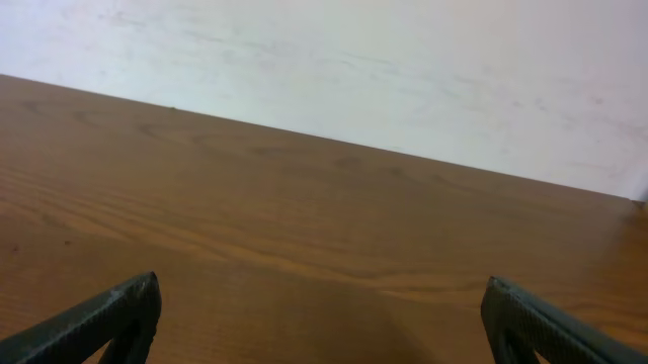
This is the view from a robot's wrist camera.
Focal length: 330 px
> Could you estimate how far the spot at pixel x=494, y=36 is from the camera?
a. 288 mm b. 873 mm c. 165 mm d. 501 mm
d
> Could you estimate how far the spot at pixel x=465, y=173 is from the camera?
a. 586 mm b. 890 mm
a
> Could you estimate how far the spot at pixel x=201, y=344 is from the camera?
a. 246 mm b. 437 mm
a
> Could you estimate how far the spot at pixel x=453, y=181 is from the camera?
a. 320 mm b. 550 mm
b
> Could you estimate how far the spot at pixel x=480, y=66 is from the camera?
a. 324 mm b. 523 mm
b
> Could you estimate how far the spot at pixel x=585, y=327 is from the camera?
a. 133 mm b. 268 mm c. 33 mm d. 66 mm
d
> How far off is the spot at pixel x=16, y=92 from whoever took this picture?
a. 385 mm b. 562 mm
b
